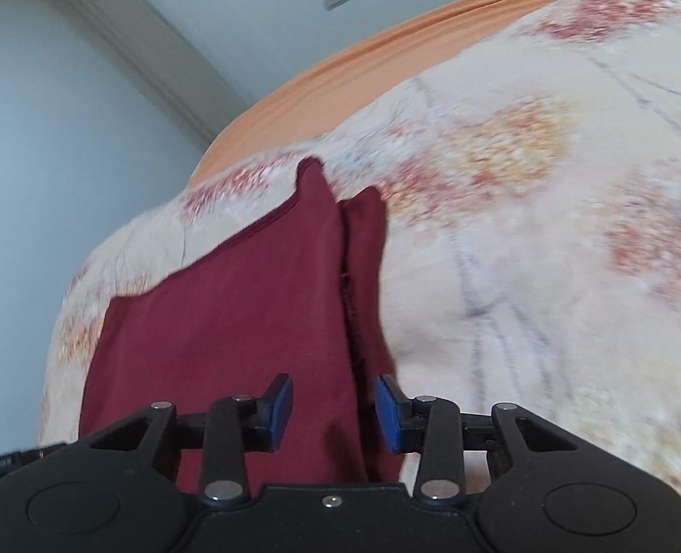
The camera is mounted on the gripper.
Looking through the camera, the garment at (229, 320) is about 0.32 meters away.
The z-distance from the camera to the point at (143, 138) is 1.97 meters.
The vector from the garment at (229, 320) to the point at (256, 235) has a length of 0.09 meters.
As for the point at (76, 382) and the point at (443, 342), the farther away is the point at (76, 382).
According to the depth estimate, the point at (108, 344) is 0.42 meters from the camera.
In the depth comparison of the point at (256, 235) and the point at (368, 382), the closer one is the point at (368, 382).
